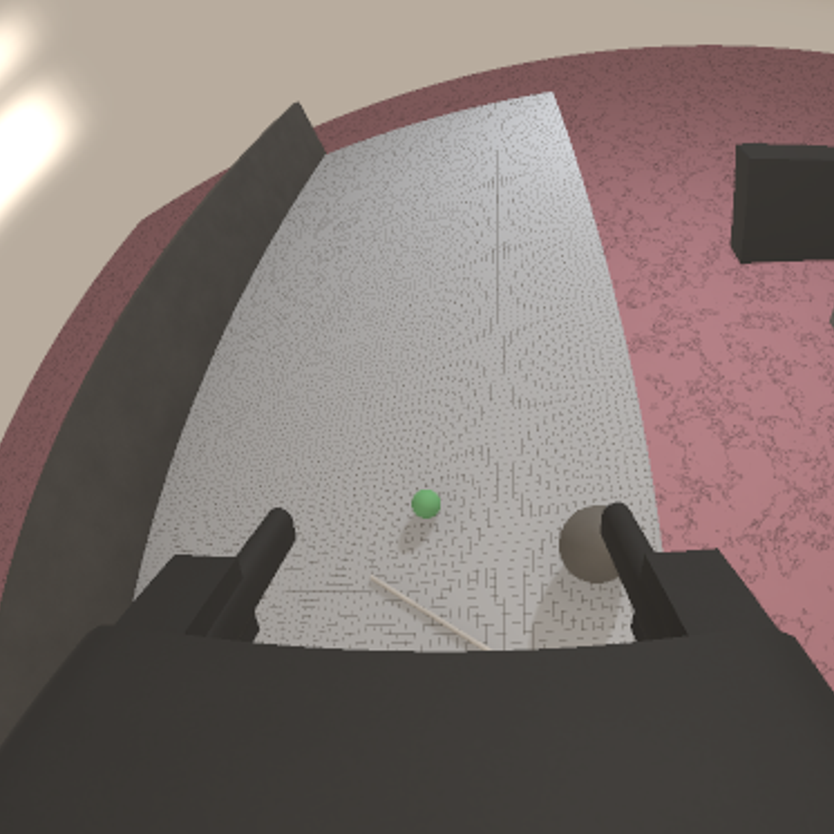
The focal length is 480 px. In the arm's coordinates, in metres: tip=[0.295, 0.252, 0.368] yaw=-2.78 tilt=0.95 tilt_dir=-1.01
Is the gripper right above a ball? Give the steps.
Ball: at (586, 546)
Going straight down, the gripper lands at: (562, 655)
Offset right in the picture ≈ 0.031 m
Offset up in the picture ≈ 0.072 m
Picture right, in the arm's axes = (cos(yaw), sin(yaw)) = (cos(-2.78), sin(-2.78)) = (-0.935, -0.354)
Picture up, in the arm's axes = (-sin(yaw), cos(yaw)) = (0.354, -0.935)
Move = offset right × picture right + offset up × picture up = 0.031 × (-0.935, -0.354) + 0.072 × (0.354, -0.935) = (-0.003, -0.078) m
Goal = tip + move = (0.295, 0.252) + (-0.003, -0.078) = (0.292, 0.174) m
Length of the move = √((-0.003)² + (-0.078)²) = 0.078 m
Lined up (within 0.02 m)? 0.078 ≥ 0.02, so no
